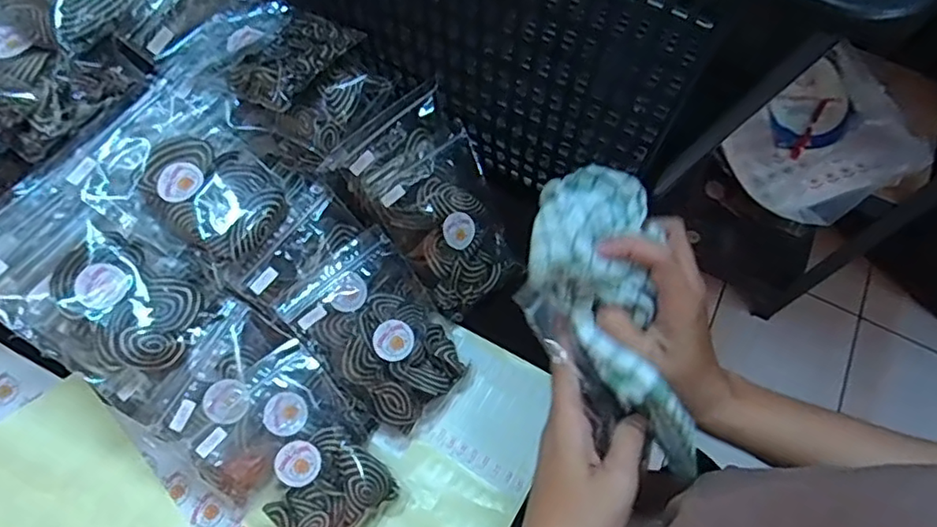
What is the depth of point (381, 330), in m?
0.442
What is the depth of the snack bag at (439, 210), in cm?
48.9
